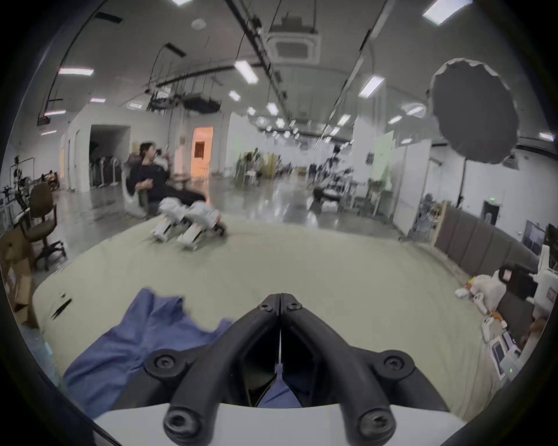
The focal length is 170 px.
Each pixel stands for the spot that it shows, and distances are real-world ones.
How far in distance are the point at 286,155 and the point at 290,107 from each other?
2479mm

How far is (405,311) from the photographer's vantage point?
374mm

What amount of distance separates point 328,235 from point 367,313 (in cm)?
54.7

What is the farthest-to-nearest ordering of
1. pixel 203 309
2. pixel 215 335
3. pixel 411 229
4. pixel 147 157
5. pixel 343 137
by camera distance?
pixel 343 137
pixel 411 229
pixel 147 157
pixel 203 309
pixel 215 335

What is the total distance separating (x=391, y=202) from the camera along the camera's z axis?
3.16m

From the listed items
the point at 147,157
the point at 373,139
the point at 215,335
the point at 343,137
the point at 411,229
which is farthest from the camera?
the point at 343,137

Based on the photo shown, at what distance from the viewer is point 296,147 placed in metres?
6.76

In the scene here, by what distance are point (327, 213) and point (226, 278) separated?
305.3 centimetres

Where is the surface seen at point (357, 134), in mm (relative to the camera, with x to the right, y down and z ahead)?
(2734, -3108, 4816)

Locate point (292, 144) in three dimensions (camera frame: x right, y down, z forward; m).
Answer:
(0.590, -3.489, 6.743)

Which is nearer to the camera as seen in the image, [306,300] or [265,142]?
[306,300]

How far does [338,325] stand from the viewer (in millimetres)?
347

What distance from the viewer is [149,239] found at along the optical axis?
603 mm

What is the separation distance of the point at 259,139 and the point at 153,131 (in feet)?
15.14

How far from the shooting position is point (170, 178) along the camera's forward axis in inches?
60.99

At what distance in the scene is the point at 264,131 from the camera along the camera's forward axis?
251.80 inches

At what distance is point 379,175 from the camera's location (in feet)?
11.07

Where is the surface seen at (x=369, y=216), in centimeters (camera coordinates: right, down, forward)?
(210.9, -17.2, 348.1)

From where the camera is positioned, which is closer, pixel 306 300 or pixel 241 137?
pixel 306 300

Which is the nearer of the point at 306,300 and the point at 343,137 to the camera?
the point at 306,300

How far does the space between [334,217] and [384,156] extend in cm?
203.1

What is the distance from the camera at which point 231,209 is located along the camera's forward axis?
9.705 feet

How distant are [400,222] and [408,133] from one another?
5.13 metres
